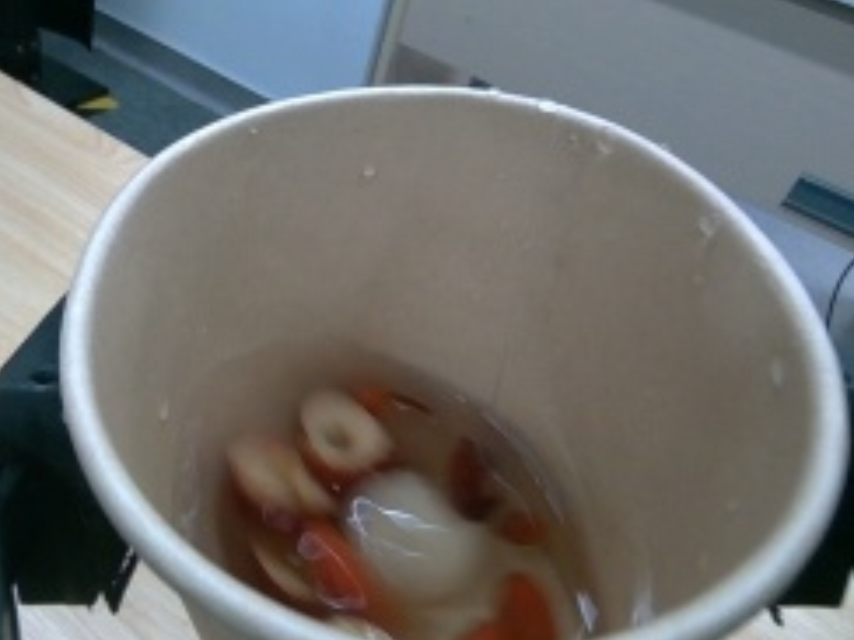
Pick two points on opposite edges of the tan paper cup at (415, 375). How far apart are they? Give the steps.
True span ≈ 6.9 cm
Edges: (64, 375), (838, 375)
Apparent span = 838 - 64 = 774 px
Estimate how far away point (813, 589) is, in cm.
7.5
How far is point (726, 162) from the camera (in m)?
1.318
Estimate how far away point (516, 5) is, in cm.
140.2
